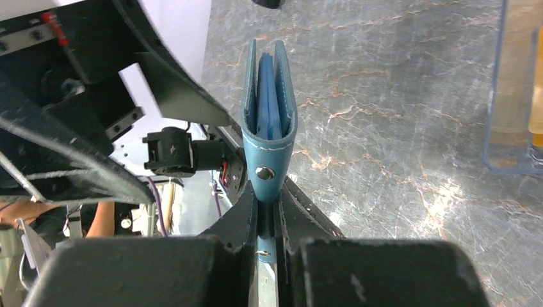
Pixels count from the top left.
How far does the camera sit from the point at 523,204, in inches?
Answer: 6.9
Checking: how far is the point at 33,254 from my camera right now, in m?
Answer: 0.633
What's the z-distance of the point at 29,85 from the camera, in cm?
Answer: 17.3
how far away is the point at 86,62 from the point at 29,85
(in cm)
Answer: 3.7
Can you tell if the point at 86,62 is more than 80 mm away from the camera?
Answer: yep
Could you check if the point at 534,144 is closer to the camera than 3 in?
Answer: nope
